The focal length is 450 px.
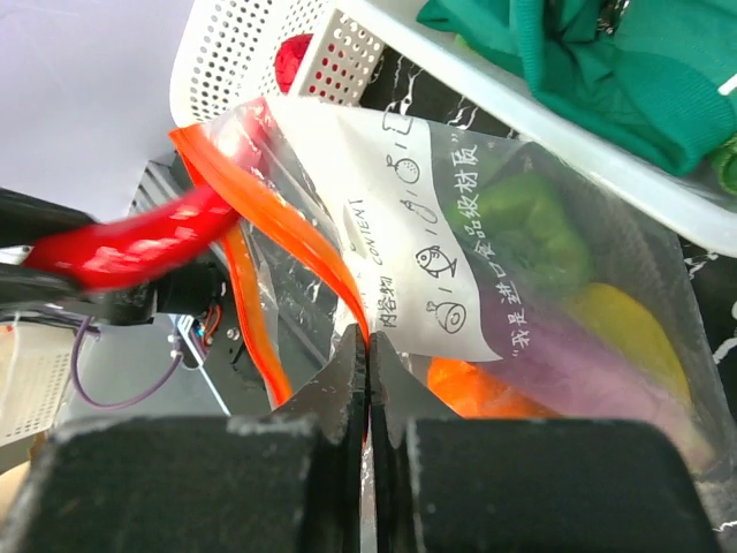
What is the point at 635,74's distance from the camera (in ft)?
0.705

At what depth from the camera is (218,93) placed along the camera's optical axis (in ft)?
1.691

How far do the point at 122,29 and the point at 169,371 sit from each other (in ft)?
1.478

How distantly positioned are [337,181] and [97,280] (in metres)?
0.123

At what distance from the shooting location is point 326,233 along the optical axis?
0.448 feet

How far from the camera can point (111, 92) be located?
62.1cm

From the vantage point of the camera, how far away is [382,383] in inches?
3.85

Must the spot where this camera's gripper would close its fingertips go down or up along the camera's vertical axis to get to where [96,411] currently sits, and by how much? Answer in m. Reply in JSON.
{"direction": "down", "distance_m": 0.188}

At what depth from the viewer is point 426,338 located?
0.143m

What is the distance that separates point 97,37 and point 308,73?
414mm

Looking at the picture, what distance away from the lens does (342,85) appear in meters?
0.384

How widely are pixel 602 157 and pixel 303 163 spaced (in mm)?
118

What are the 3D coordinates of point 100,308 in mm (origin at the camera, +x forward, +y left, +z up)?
(410, 250, -24)

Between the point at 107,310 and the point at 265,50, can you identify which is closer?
the point at 107,310

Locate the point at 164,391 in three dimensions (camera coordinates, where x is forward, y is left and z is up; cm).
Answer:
(58.5, 27.3, -14.3)

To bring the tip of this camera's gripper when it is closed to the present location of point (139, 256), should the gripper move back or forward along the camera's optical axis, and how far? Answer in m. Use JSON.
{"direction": "forward", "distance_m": 0.037}

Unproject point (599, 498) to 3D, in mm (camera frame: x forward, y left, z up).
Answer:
(31, -16, -15)

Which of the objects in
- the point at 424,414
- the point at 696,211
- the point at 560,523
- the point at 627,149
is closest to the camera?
the point at 560,523

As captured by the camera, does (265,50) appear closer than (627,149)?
No

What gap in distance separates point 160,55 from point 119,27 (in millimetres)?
59

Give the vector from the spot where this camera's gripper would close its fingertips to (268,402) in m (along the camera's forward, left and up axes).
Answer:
(0.296, 0.101, -0.100)

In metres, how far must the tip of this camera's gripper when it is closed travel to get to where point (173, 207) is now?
0.100

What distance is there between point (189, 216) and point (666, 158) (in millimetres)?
215

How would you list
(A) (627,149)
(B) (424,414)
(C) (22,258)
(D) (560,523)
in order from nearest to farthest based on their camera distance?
(D) (560,523), (B) (424,414), (C) (22,258), (A) (627,149)

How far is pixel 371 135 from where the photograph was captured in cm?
14.8

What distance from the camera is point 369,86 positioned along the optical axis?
16.46 inches
